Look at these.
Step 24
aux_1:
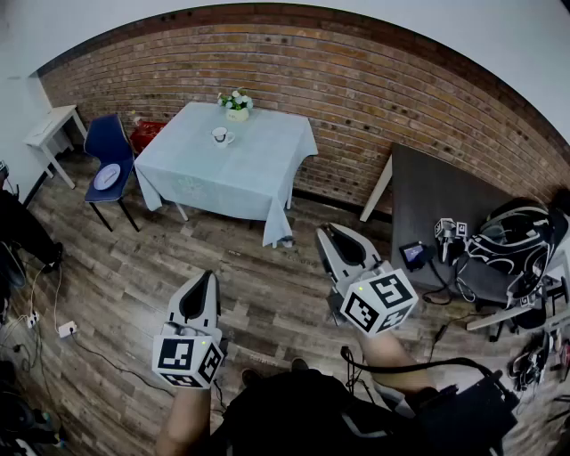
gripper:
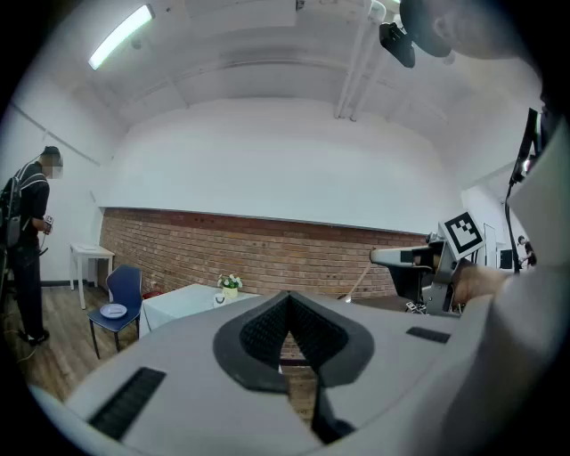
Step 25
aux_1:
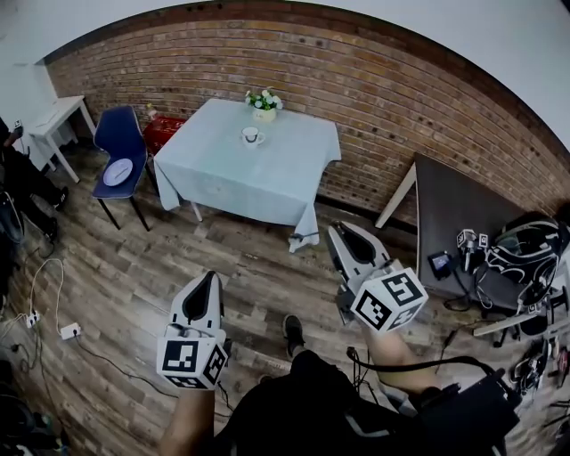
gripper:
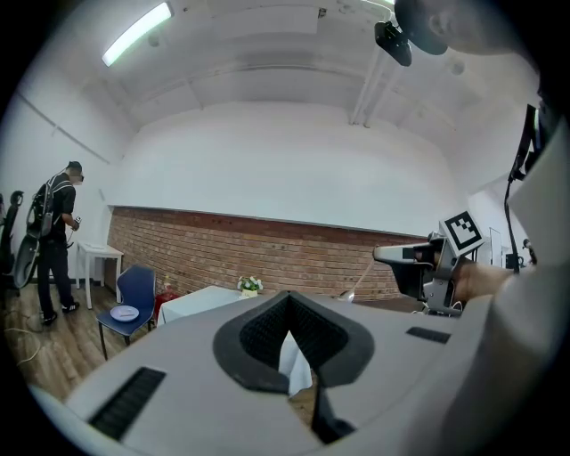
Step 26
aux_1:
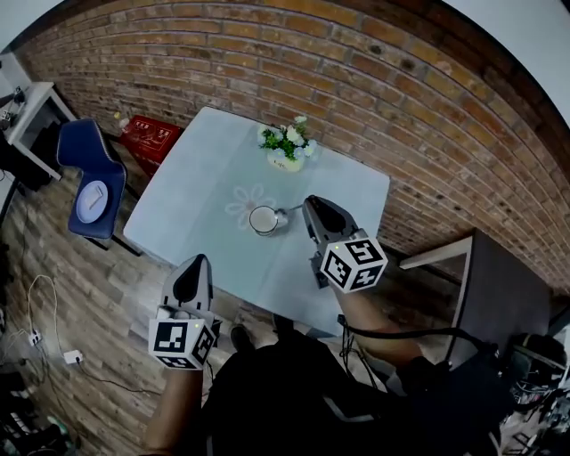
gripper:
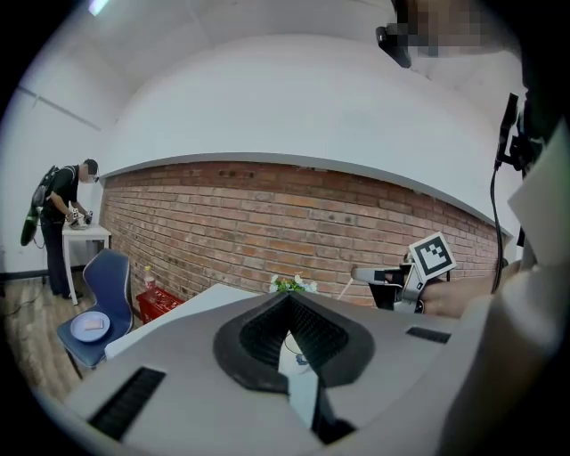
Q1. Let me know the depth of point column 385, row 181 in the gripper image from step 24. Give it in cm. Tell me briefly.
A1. 117.3 cm from the camera.

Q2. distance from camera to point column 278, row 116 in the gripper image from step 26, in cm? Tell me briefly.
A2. Maybe 54.4 cm.

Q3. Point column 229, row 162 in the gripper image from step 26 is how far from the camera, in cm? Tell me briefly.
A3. 70.7 cm.

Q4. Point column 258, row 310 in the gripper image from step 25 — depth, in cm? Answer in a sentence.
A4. It's 7.5 cm away.

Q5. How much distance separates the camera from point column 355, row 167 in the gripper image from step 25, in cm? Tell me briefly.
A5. 119.5 cm or so.

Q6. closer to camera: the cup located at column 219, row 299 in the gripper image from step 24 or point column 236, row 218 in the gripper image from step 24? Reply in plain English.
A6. the cup located at column 219, row 299 in the gripper image from step 24

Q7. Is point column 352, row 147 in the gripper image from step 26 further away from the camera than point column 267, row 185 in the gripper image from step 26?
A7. No

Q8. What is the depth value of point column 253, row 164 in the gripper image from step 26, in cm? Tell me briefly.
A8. Estimated at 69.1 cm.

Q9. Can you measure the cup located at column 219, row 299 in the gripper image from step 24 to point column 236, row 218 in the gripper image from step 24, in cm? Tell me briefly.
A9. About 72.6 cm apart.

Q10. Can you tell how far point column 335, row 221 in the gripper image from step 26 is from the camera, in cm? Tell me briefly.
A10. Close to 63.7 cm.

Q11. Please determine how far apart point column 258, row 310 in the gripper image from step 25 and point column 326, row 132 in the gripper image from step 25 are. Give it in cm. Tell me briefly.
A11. ~170.4 cm

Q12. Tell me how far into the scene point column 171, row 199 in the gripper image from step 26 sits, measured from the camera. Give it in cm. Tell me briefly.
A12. Estimated at 75.0 cm.

